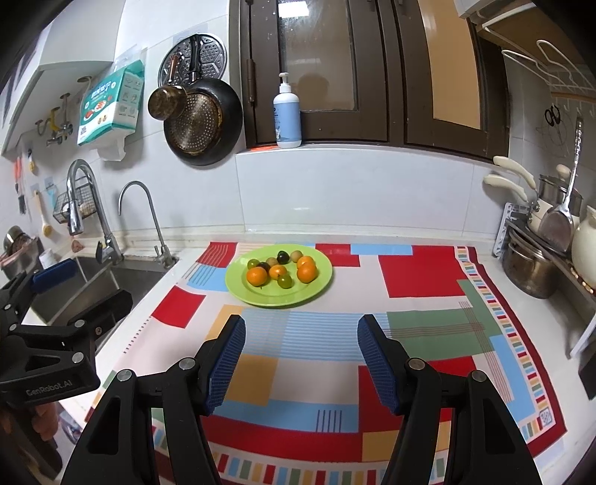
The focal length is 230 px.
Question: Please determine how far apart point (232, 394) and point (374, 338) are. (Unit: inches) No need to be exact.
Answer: Best guess: 10in.

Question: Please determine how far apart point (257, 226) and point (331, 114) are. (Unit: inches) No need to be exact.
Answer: Best guess: 14in.

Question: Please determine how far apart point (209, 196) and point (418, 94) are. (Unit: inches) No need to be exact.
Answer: Best guess: 24in.

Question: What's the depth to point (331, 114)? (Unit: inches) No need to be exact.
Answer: Looks like 19in.

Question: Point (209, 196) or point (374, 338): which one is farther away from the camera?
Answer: Point (209, 196) is further.

